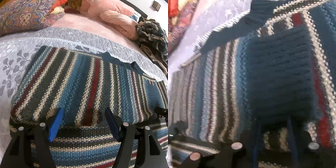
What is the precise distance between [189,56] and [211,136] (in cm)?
28.6

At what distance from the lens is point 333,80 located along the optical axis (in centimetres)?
9.6

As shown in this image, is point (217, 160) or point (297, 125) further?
point (297, 125)

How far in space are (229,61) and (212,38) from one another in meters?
0.133

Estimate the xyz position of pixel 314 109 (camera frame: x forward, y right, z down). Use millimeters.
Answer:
(103, 51, 21)

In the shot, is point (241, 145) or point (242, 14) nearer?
point (241, 145)

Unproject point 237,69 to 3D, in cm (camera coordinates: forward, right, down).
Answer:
(16.9, -1.8, -1.8)

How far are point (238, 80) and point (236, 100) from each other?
0.078 ft

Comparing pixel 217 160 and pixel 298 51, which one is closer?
pixel 217 160

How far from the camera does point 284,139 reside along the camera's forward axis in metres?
0.117

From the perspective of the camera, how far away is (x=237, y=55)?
17.4cm

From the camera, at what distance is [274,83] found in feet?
0.423

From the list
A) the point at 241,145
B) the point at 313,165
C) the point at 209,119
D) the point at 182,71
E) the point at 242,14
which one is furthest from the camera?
the point at 182,71

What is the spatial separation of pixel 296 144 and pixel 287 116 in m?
0.041

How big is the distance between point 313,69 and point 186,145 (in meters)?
0.290

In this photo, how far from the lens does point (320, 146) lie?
6.9 cm

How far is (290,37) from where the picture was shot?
13.2 cm

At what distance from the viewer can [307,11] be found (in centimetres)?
13.1

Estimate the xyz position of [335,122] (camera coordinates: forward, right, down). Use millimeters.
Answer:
(89, 63, 30)

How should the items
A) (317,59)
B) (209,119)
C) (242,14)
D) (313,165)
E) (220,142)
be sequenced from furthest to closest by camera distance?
(242,14) > (209,119) > (220,142) > (317,59) > (313,165)

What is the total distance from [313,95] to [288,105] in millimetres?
24

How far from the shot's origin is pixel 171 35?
1.479ft

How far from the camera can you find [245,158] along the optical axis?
7.2 cm
